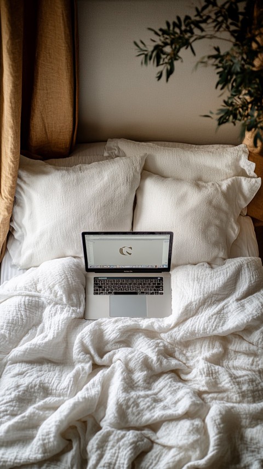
The laptop keyboard sits 253 cm from the camera.
The white pillow seen at (187, 160) has a depth from the camera of 278 cm.
The photo places the screen bezel at a depth of 253 cm.
As far as I can tell, the laptop screen is 248 cm from the camera.
The distance from the laptop keyboard seen at (128, 285) to the laptop seen at (127, 274) is 5 cm.
Looking through the camera, the laptop seen at (127, 274) is about 255 cm away.
The 3D distance between the surface at (165, 389) and the laptop trackpad seen at (127, 306) comes to 42 cm.
The distance from the camera to the laptop trackpad is 248 cm.
